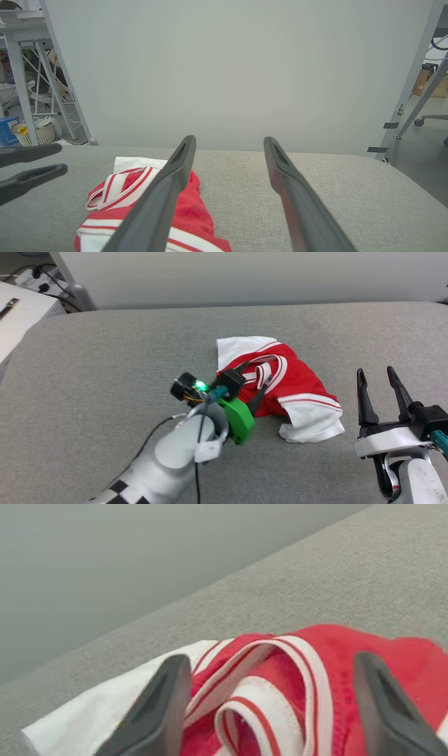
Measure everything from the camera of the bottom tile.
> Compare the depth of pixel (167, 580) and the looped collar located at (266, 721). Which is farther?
Pixel (167, 580).
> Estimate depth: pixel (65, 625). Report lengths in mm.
532 mm.
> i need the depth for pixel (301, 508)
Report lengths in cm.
62.8 cm.
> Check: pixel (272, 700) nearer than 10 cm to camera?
No.
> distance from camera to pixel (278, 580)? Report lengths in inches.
14.6 in.
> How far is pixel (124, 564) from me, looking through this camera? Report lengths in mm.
531 mm.
